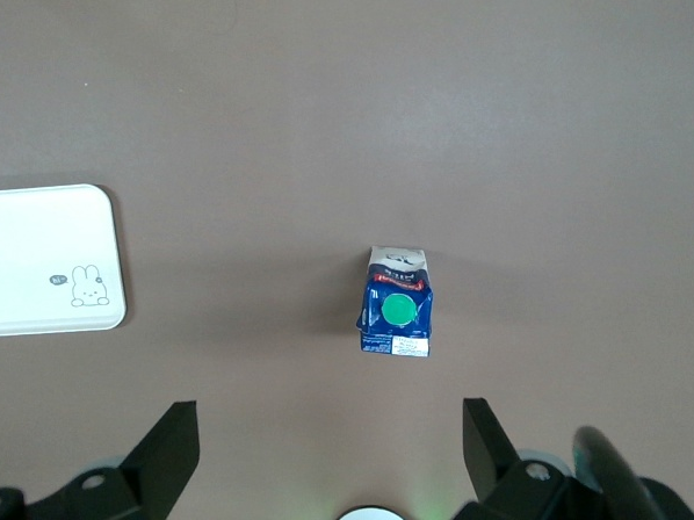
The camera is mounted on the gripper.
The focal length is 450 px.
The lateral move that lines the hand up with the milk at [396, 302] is 5 centimeters to the right.
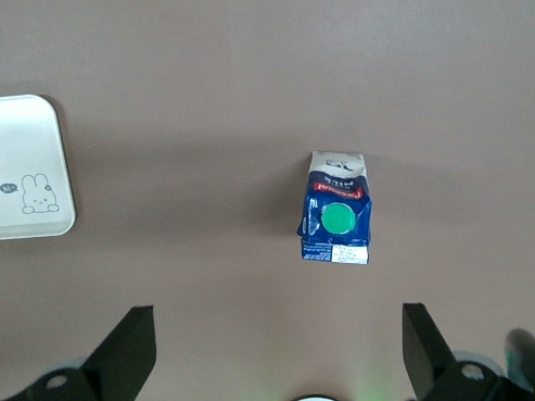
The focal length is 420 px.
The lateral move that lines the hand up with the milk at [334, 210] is 4 centimeters to the right.
